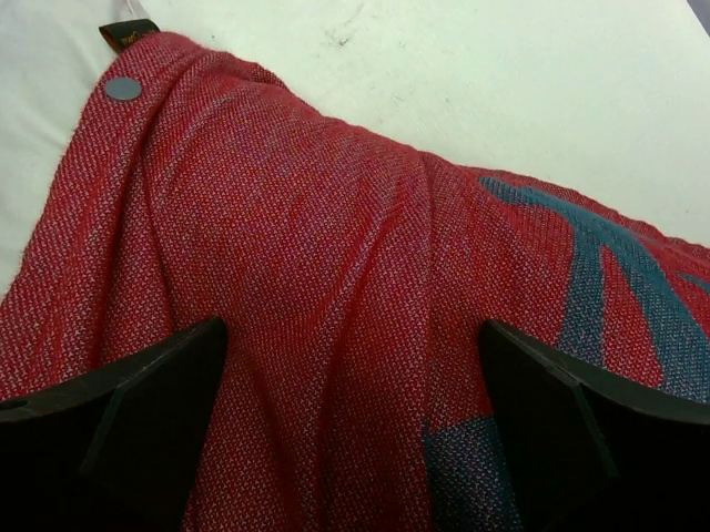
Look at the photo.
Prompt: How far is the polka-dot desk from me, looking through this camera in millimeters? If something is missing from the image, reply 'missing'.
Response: missing

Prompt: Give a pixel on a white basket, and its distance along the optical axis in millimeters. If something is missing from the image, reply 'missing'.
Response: missing

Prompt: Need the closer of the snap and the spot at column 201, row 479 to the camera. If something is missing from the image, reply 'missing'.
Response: The spot at column 201, row 479.

